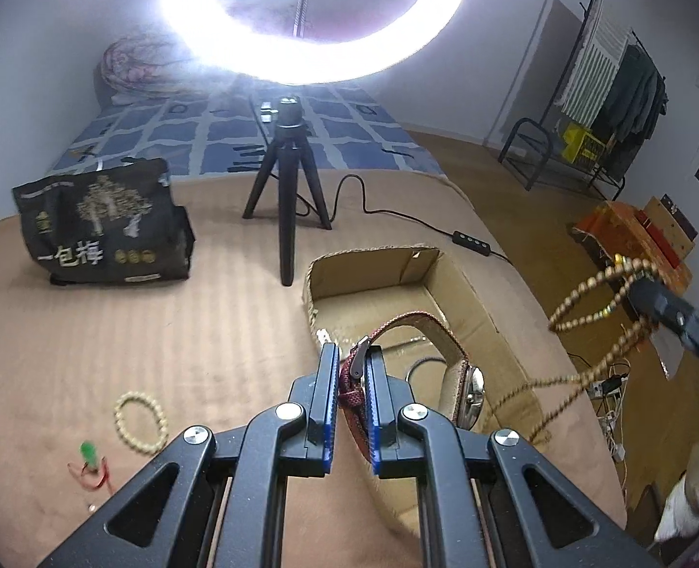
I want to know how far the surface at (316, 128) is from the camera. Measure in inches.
25.9in
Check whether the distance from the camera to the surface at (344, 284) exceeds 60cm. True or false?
false
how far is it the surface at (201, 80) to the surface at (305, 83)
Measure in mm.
813mm
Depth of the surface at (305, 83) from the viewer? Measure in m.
0.220m
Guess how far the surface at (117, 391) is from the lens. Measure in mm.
212mm
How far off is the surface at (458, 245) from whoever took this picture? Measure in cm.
45.1cm
